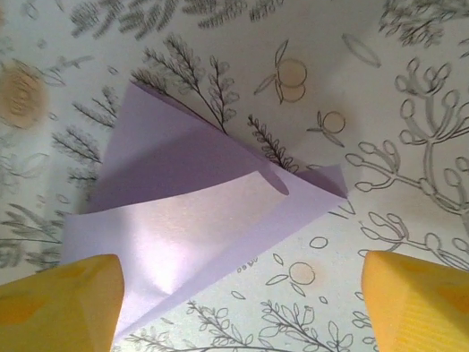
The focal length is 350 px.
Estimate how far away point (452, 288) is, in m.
0.07
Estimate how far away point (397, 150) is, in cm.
10.6
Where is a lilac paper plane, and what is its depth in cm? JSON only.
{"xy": [189, 204], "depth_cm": 11.2}
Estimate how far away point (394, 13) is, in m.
0.10
